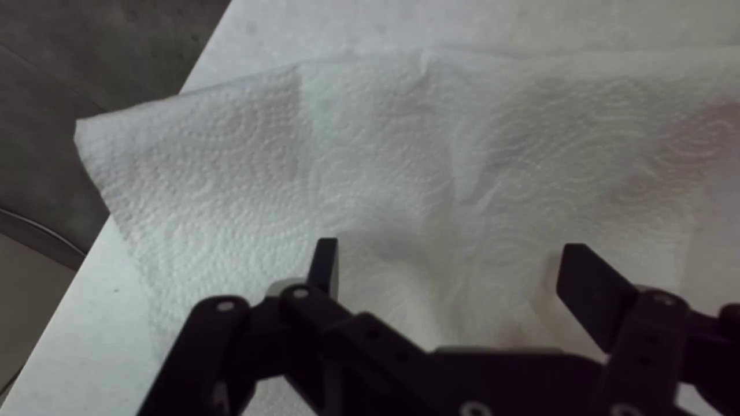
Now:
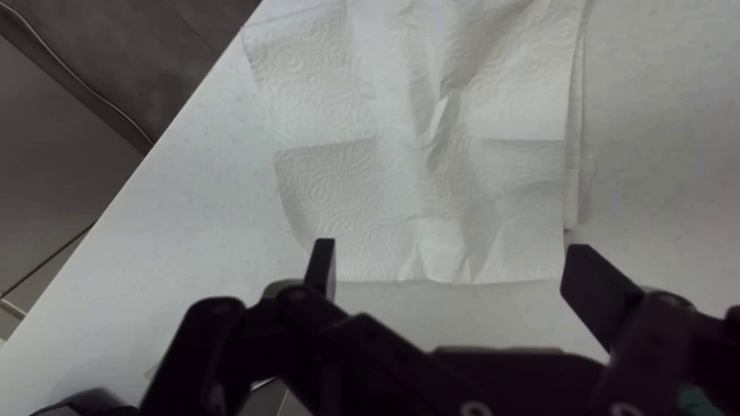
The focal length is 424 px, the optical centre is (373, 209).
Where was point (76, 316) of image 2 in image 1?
out of view
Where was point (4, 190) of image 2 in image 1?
out of view
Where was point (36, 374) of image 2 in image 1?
out of view
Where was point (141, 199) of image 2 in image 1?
[57, 401]
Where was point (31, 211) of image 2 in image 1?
out of view
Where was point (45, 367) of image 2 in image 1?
out of view
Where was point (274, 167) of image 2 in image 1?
hidden
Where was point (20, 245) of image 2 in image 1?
out of view
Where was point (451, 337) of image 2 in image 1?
out of view
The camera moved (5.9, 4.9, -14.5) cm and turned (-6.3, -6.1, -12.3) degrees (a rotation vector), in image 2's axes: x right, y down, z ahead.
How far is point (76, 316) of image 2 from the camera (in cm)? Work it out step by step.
Match in image 1: out of view, so can't triangulate
Depth ≈ 51.3 cm
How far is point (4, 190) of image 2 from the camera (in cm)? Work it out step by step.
Match in image 1: out of view, so can't triangulate
Depth ≈ 102.5 cm
